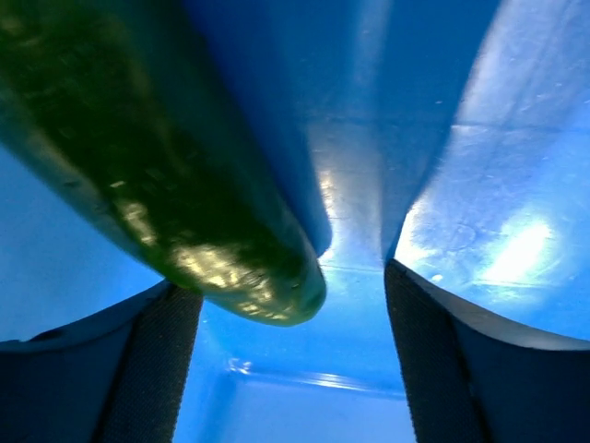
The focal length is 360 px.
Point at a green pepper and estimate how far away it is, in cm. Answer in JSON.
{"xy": [117, 110], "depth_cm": 7.1}
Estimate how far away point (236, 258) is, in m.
0.10
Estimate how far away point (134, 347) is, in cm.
8.1
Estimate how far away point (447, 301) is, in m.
0.10
